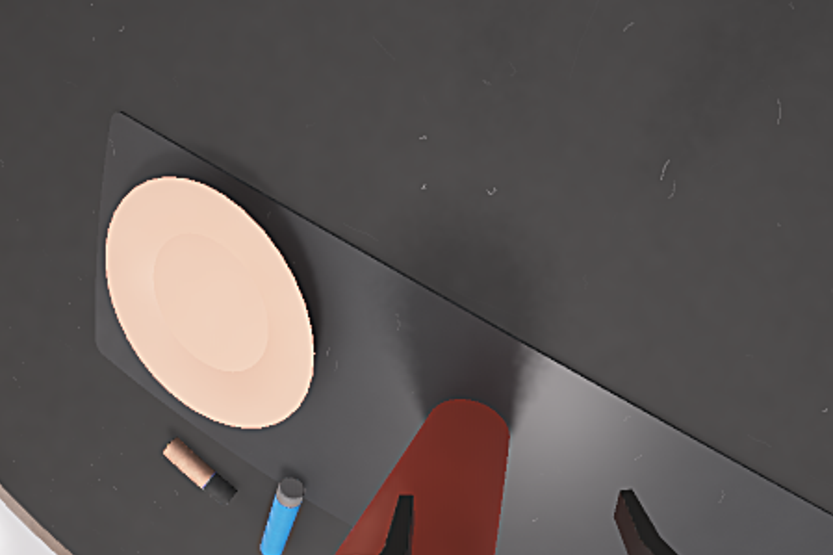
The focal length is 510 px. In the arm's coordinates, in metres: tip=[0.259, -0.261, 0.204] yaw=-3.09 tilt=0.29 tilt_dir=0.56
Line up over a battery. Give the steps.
Battery: at (199, 472)
Spot straight below the gripper: (553, 327)
Gap right in the image ≈ -0.248 m
Gap up in the image ≈ -0.161 m
Image right, in the arm's axes = (cos(yaw), sin(yaw)) = (cos(-3.09), sin(-3.09)) = (-0.999, -0.052)
Image up, in the arm's axes = (-sin(yaw), cos(yaw)) = (0.052, -0.999)
Move = gap right * image right + gap up * image up = -0.248 * (-0.999, -0.052) + (-0.161) * (0.052, -0.999) = (0.239, 0.174) m
Goal = tip + move = (0.259, -0.261) + (0.239, 0.174) = (0.498, -0.087) m
Length of the move = sqrt(0.239^2 + 0.174^2) = 0.296 m
Lined up already (within 0.02 m)? 0.296 >= 0.02, so no
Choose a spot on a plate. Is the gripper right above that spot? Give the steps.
Plate: at (208, 303)
Spot straight below the gripper: (553, 327)
Gap right in the image ≈ -0.195 m
Gap up in the image ≈ -0.011 m, ignoring height (the point only appears above the landing spot because of the viewpoint)
Image right, in the arm's axes = (cos(yaw), sin(yaw)) = (cos(-3.09), sin(-3.09)) = (-0.999, -0.052)
Image up, in the arm's axes = (-sin(yaw), cos(yaw)) = (0.052, -0.999)
Move = gap right * image right + gap up * image up = -0.195 * (-0.999, -0.052) + (-0.011) * (0.052, -0.999) = (0.194, 0.021) m
Goal = tip + move = (0.259, -0.261) + (0.194, 0.021) = (0.453, -0.240) m
Length of the move = sqrt(0.194^2 + 0.021^2) = 0.195 m
Lined up (within 0.02 m)? 0.195 >= 0.02, so no
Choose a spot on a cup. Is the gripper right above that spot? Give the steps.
Cup: at (446, 526)
Spot straight below the gripper: (553, 327)
Gap right in the image ≈ -0.027 m
Gap up in the image ≈ -0.042 m
Image right, in the arm's axes = (cos(yaw), sin(yaw)) = (cos(-3.09), sin(-3.09)) = (-0.999, -0.052)
Image up, in the arm's axes = (-sin(yaw), cos(yaw)) = (0.052, -0.999)
Move = gap right * image right + gap up * image up = -0.027 * (-0.999, -0.052) + (-0.042) * (0.052, -0.999) = (0.025, 0.043) m
Goal = tip + move = (0.259, -0.261) + (0.025, 0.043) = (0.284, -0.218) m
Length of the move = sqrt(0.025^2 + 0.043^2) = 0.050 m
Lined up (within 0.02 m)? 0.050 >= 0.02, so no
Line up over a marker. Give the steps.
Marker: at (282, 516)
Spot straight below the gripper: (553, 327)
Gap right in the image ≈ -0.167 m
Gap up in the image ≈ -0.171 m
Image right, in the arm's axes = (cos(yaw), sin(yaw)) = (cos(-3.09), sin(-3.09)) = (-0.999, -0.052)
Image up, in the arm's axes = (-sin(yaw), cos(yaw)) = (0.052, -0.999)
Move = gap right * image right + gap up * image up = -0.167 * (-0.999, -0.052) + (-0.171) * (0.052, -0.999) = (0.158, 0.180) m
Goal = tip + move = (0.259, -0.261) + (0.158, 0.180) = (0.417, -0.081) m
Length of the move = sqrt(0.158^2 + 0.180^2) = 0.240 m
Lined up already (within 0.02 m)? 0.240 >= 0.02, so no
